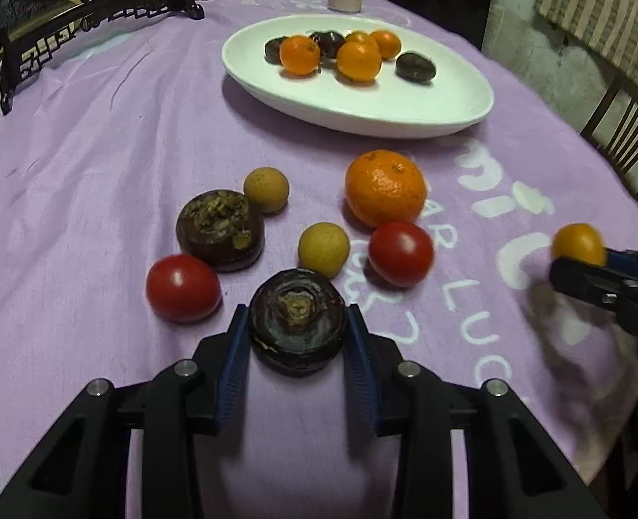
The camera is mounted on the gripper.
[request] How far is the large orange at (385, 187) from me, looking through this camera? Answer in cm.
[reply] 14
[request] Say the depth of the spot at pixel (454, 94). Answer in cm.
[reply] 25
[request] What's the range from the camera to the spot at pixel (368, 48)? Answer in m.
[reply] 0.21
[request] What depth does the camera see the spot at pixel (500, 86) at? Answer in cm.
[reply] 29
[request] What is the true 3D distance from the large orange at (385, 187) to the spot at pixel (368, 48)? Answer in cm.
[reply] 16
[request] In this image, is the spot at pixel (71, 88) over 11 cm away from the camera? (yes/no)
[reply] yes
